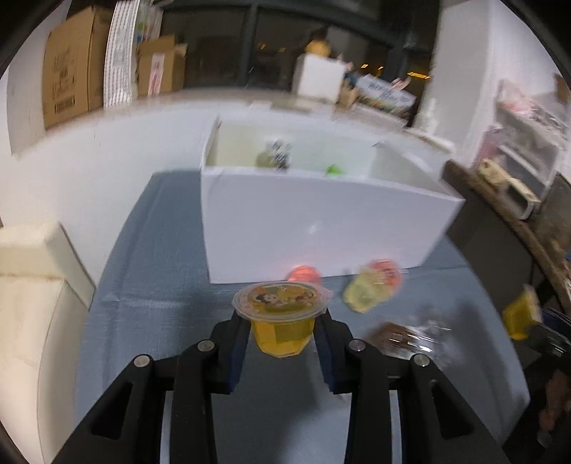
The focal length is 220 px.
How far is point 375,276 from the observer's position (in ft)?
0.661

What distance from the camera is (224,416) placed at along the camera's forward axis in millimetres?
122

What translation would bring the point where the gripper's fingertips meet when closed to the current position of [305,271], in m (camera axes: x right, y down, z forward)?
(0.023, -0.012, 0.074)

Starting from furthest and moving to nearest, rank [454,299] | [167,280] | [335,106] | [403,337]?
[335,106] > [454,299] > [167,280] > [403,337]

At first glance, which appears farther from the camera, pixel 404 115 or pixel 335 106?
pixel 404 115

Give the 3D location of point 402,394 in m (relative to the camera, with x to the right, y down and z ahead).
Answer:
(0.044, 0.054, 0.058)

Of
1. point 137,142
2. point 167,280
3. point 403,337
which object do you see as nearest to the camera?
point 403,337

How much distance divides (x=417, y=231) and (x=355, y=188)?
11.6 cm

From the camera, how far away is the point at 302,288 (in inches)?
4.59

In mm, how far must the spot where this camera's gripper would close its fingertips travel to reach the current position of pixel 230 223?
70

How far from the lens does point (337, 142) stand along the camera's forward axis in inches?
12.94

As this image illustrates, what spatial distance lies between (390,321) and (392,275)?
0.050 metres

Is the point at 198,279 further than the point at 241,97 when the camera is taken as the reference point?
No

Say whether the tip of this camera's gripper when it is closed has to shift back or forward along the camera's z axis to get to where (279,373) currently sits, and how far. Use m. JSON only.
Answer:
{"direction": "forward", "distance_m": 0.025}

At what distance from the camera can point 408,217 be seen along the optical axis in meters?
0.192

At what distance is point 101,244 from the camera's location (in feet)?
1.598

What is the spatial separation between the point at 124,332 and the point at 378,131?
610mm

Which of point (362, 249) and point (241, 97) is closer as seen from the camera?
point (362, 249)

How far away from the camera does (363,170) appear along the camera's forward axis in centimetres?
37.3

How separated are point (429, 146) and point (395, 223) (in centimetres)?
55.3

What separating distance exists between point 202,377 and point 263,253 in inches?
5.25

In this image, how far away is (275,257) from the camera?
19.5 cm

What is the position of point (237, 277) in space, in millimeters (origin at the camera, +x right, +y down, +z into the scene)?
(-42, 29, 206)

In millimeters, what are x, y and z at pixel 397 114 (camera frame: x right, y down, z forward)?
(489, -556, 702)

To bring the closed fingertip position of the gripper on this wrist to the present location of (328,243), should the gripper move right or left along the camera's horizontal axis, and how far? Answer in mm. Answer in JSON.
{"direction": "right", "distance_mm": 42}

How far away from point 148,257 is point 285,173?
0.597ft

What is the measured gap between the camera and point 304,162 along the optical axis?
1.127ft
